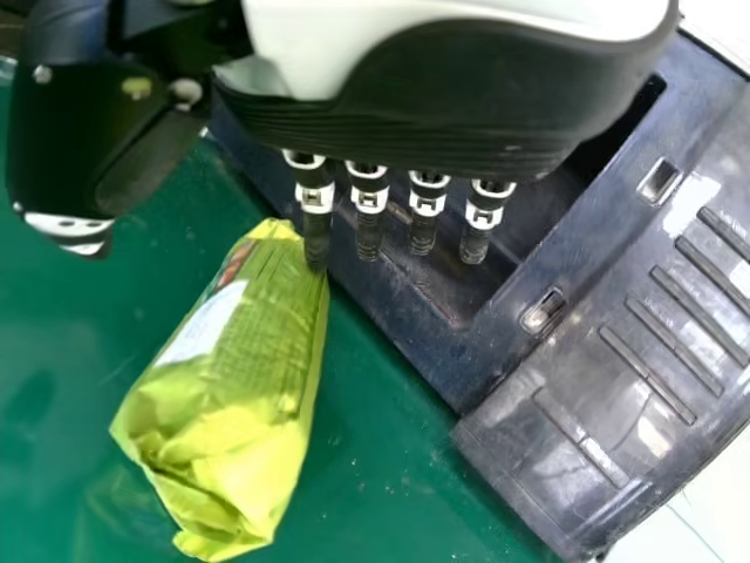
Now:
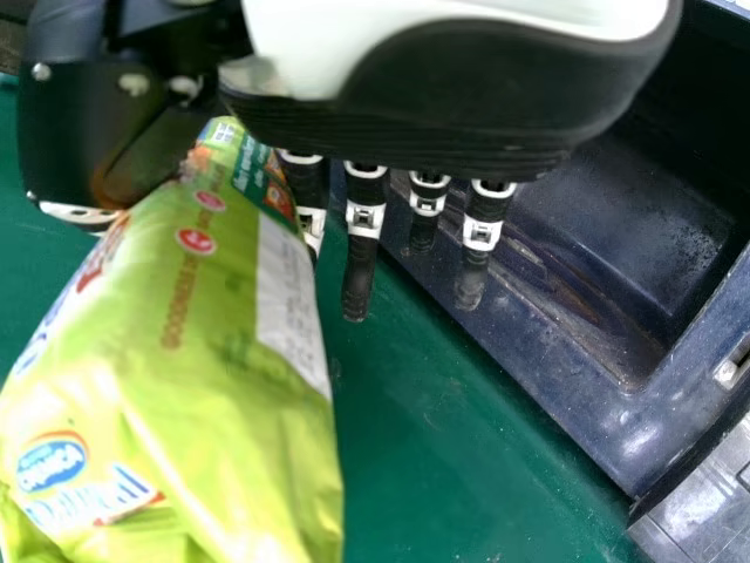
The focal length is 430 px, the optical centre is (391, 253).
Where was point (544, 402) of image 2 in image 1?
[391, 335]
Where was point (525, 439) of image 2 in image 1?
[374, 362]
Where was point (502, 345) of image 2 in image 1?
[360, 287]
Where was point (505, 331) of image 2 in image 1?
[363, 276]
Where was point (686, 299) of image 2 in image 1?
hidden
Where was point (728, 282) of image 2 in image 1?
[539, 249]
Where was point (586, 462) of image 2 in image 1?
[426, 385]
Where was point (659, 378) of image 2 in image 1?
[480, 319]
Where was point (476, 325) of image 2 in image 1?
[341, 271]
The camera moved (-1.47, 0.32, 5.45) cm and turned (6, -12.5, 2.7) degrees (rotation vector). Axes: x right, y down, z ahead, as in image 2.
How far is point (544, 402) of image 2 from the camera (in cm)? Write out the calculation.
Same point in image 1: (391, 335)
Lens distortion: too large to triangulate
Depth by eye ≈ 18.9 cm
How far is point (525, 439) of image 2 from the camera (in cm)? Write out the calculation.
Same point in image 1: (374, 362)
Lens distortion: too large to triangulate
Depth by eye ≈ 18.0 cm
